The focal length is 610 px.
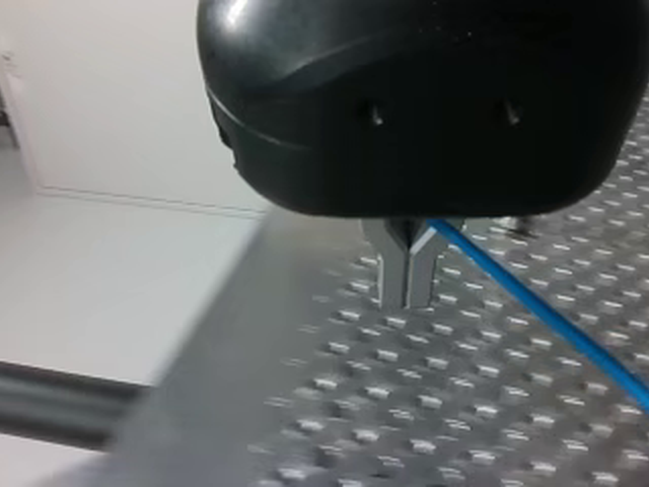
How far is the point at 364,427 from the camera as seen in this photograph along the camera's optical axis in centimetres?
21.5

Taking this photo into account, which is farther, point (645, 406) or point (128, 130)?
point (128, 130)

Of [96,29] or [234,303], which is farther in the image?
[96,29]

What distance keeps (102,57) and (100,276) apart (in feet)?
1.592

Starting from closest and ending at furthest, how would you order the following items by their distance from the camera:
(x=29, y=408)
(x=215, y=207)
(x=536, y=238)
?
(x=29, y=408), (x=536, y=238), (x=215, y=207)

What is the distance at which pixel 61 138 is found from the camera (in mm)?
1575

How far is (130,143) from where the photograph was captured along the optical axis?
1.531m

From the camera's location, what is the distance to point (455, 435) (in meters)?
0.211

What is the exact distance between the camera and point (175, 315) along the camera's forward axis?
1283 mm

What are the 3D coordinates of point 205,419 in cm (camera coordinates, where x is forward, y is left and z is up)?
(22.0, 4.2, -6.2)

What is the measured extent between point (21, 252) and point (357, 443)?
1.451 m

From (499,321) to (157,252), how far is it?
50.72 inches

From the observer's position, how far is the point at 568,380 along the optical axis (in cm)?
23.0

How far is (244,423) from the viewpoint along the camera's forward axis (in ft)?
0.717

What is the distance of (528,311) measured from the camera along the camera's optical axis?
26.2 centimetres

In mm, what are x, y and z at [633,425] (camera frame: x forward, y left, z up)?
(212, -110, -64)

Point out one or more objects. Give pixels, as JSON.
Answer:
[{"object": "blue cable", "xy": [572, 339]}]

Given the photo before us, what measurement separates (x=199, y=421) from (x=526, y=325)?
0.137 meters
